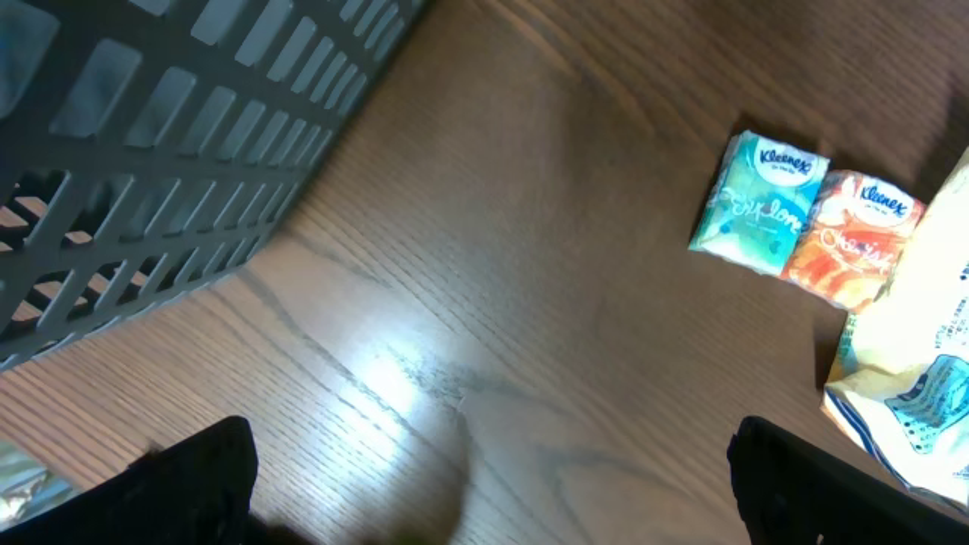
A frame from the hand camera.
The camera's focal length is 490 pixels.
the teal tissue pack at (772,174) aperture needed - 5 centimetres
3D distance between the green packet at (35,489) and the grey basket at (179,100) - 37 centimetres
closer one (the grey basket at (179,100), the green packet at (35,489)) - The grey basket
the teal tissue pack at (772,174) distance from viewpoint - 28 centimetres
